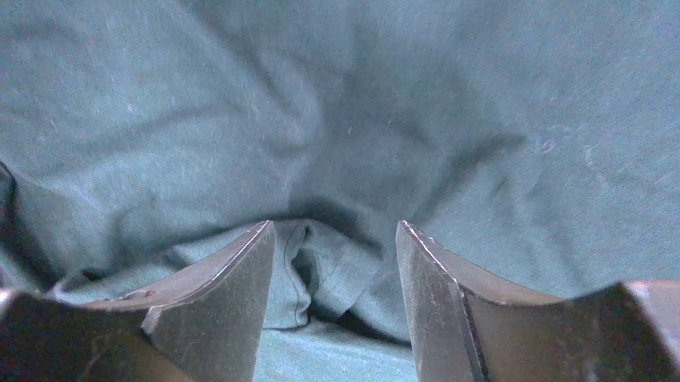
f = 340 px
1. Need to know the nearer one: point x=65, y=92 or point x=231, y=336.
Point x=231, y=336
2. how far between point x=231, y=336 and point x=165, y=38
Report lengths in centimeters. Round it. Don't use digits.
Fifteen centimetres
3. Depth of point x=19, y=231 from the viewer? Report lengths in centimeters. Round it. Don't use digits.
Twenty-two centimetres
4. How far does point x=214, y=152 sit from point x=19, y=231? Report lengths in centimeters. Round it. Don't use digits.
Fifteen centimetres
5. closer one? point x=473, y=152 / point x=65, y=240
Point x=473, y=152
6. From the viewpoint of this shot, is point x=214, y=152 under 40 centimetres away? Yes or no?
Yes
